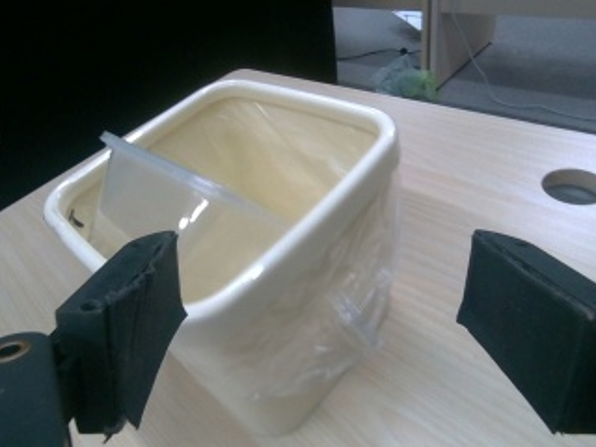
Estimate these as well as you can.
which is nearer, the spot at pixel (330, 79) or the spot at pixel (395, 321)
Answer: The spot at pixel (395, 321).
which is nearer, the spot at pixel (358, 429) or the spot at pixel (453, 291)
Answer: The spot at pixel (358, 429).
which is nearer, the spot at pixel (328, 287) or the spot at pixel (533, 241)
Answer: The spot at pixel (328, 287).
